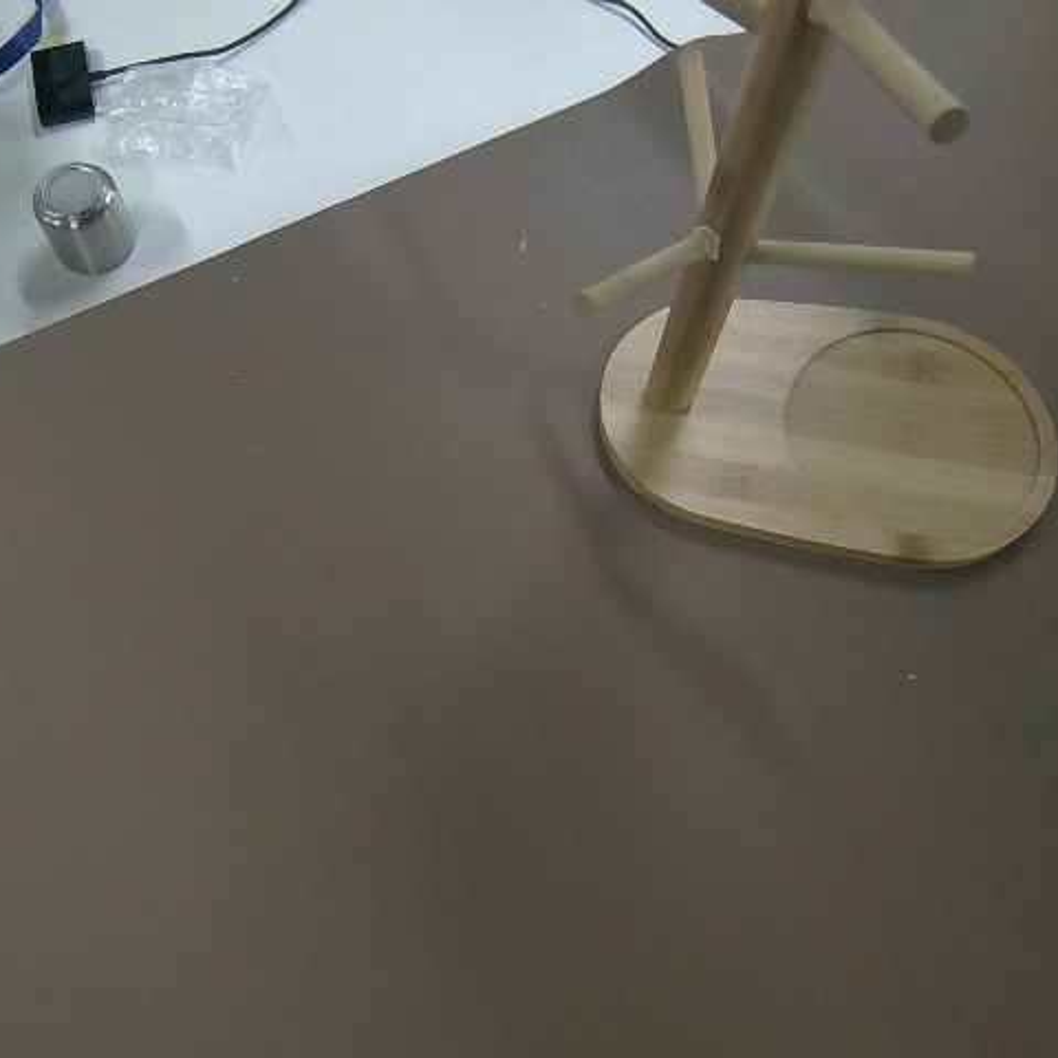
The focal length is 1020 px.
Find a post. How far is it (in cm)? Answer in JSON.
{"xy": [787, 65], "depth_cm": 32.2}
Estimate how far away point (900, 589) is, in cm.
48.1
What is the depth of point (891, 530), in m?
0.485
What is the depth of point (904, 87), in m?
0.257
